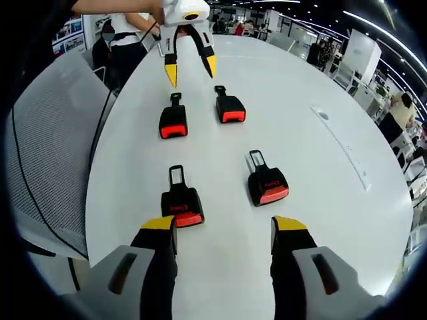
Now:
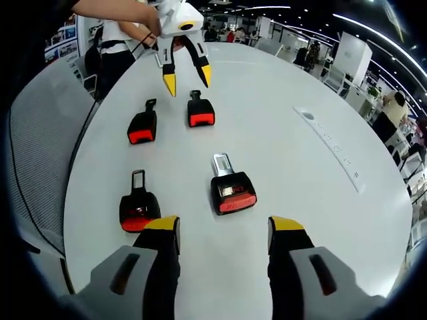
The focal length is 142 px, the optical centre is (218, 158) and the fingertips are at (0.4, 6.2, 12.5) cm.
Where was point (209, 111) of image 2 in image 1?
[240, 109]
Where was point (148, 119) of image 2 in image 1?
[179, 114]
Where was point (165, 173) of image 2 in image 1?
[202, 168]
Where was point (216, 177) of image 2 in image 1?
[254, 173]
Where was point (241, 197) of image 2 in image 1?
[277, 190]
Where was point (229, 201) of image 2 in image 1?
[267, 193]
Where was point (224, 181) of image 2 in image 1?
[261, 176]
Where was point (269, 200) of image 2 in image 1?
[295, 193]
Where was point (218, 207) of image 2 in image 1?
[258, 199]
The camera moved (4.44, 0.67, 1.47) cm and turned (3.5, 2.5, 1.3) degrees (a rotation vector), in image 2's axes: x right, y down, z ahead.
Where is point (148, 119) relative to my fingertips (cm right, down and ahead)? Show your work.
Match in image 1: (179, 114)
Lens distortion: too large to triangulate
Estimated depth ≈ 22.8 cm
Right of the camera ≈ -12.6 cm
Down from the camera ≈ -7.1 cm
From the fingertips = (right, down, depth) - fingertips = (-12.6, -7.1, 22.8) - (0.4, 6.2, 12.5) = (-13.0, -13.3, 10.3) cm
Between the fingers? no
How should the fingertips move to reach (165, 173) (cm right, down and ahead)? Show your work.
Match in image 1: (202, 168)
Lens distortion: too large to triangulate
Estimated depth ≈ 19.6 cm
Right of the camera ≈ -7.6 cm
Down from the camera ≈ 2.1 cm
From the fingertips = (right, down, depth) - fingertips = (-7.6, 2.1, 19.6) - (0.4, 6.2, 12.5) = (-8.0, -4.1, 7.1) cm
Between the fingers? no
